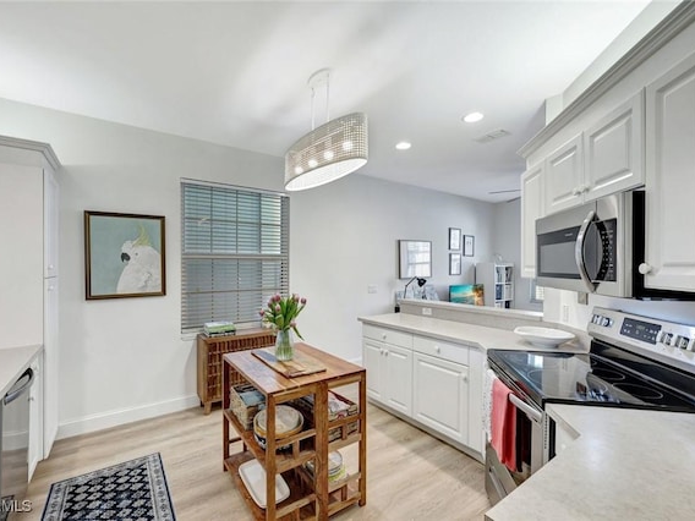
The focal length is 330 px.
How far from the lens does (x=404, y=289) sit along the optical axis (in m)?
5.17

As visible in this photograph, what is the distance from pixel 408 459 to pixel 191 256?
266 centimetres

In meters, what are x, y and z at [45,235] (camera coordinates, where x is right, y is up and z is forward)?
(-2.04, 0.17, 2.19)

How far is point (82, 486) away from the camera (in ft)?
6.79

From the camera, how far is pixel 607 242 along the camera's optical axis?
1.40 meters

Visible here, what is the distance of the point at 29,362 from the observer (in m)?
1.90

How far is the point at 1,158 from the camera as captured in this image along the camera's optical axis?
2.05 m

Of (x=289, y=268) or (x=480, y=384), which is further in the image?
(x=289, y=268)

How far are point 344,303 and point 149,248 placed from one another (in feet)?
7.85

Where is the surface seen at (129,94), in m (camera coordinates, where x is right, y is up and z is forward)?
(-1.64, 1.24, 2.44)

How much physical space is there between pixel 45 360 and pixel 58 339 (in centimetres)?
42

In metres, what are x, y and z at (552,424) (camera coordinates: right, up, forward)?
(0.77, -0.62, 1.27)

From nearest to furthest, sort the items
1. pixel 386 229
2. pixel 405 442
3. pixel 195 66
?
pixel 195 66
pixel 405 442
pixel 386 229

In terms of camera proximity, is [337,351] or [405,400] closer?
[405,400]

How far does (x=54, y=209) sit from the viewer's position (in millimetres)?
2487

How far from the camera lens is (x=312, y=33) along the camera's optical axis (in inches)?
71.0

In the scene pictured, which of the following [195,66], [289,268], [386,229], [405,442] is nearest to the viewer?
[195,66]

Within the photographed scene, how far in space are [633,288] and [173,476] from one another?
9.14ft

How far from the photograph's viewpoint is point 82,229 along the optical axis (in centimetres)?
275

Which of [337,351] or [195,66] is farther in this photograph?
[337,351]

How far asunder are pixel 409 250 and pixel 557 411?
404 cm

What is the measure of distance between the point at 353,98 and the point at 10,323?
110 inches

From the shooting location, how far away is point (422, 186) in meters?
5.44
